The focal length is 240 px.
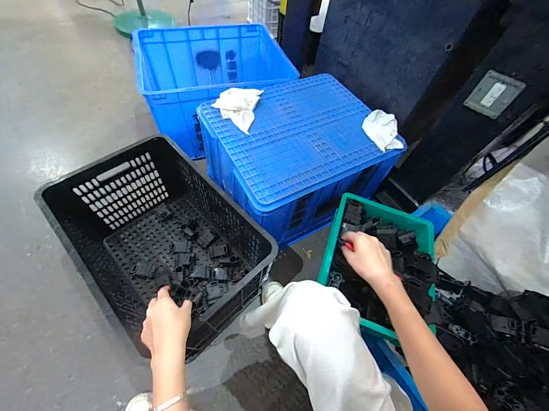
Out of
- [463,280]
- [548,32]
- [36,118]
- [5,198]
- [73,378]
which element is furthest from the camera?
[36,118]

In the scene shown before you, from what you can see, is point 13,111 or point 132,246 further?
point 13,111

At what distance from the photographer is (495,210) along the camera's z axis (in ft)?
2.231

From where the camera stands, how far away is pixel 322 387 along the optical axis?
1.207 ft

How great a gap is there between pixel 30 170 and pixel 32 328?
66.0cm

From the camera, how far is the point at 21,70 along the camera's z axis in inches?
51.43

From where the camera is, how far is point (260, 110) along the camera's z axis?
0.803 meters

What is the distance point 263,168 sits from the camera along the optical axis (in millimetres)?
674

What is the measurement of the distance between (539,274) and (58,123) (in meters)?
1.875

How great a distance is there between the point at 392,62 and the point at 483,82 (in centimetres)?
29.2

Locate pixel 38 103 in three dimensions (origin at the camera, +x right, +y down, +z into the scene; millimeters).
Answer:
(-1155, -499, 1177)

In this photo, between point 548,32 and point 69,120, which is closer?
point 548,32

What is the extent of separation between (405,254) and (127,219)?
91.6cm

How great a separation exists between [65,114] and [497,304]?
186.9cm

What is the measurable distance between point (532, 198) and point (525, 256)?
0.155 m

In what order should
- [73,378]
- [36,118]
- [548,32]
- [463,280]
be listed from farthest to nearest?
1. [36,118]
2. [463,280]
3. [73,378]
4. [548,32]

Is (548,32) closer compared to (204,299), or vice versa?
(548,32)

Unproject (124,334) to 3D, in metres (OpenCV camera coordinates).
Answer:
(-0.294, 0.255, 0.472)

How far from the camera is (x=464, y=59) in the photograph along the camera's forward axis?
59.4 centimetres

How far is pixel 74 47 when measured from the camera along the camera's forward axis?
152.4cm

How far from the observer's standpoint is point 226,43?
1.156m

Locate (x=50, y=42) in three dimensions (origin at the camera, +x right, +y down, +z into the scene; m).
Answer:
(-1.443, -1.052, 1.549)

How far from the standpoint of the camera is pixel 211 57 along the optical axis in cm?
118.6
